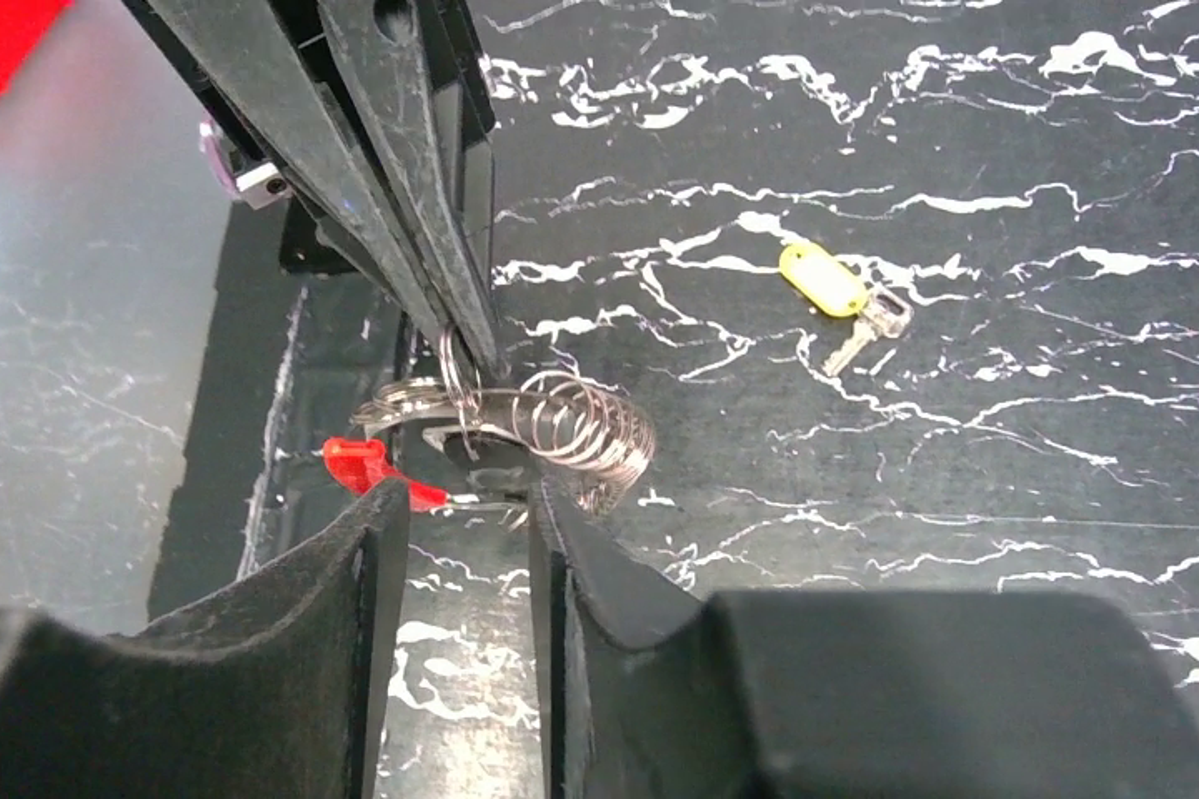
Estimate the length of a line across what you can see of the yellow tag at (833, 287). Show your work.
Physical size: about 4.8 cm
Edge pixels: (785, 250), (860, 309)
Size in pixels = sqrt((860 - 785)^2 + (309 - 250)^2) = 95 px
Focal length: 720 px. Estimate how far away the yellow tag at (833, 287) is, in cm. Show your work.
Distance = focal length * physical size / size in pixels = 720 * 4.8 / 95 = 36.4 cm
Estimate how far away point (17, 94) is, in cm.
54.9
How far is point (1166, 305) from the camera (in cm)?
32.6
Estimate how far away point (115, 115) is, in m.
0.516
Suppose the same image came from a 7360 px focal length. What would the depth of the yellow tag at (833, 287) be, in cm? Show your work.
Distance = focal length * physical size / size in pixels = 7360 * 4.8 / 95 = 371.9 cm
